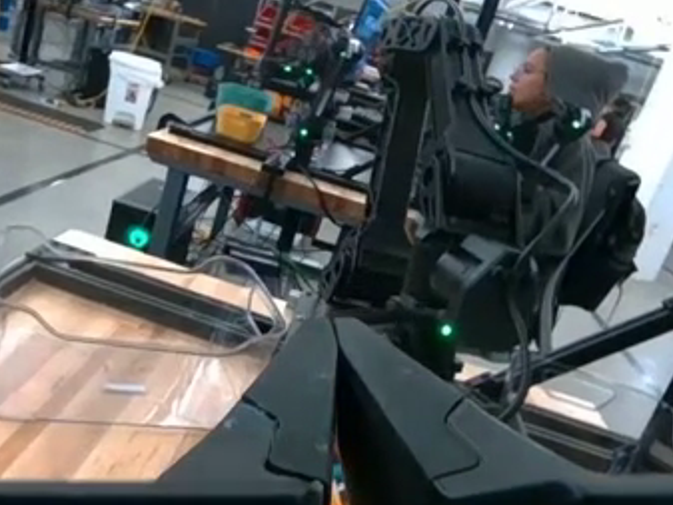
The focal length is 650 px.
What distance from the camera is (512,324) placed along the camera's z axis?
49.6 cm

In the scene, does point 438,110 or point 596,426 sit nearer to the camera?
point 438,110

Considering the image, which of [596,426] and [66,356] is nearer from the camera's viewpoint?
[66,356]

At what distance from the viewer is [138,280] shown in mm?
781

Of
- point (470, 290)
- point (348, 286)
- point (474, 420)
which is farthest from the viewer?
point (348, 286)

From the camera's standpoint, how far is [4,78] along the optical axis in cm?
543.3

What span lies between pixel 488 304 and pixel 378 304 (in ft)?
0.750

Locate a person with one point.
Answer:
(552, 82)

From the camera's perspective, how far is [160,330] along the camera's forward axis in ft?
2.377

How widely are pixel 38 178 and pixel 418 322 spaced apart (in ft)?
12.461

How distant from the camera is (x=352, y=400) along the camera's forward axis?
87 millimetres

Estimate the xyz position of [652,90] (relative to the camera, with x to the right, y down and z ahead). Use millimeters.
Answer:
(2415, -1249, 5166)

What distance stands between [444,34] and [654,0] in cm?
526.2

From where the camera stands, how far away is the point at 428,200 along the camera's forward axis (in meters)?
0.545

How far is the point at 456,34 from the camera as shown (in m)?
0.649

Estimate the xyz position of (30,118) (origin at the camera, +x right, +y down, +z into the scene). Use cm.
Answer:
(-247.8, -108.5, 500.0)

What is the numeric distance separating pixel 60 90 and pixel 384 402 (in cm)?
623.4

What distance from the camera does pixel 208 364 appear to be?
0.664m
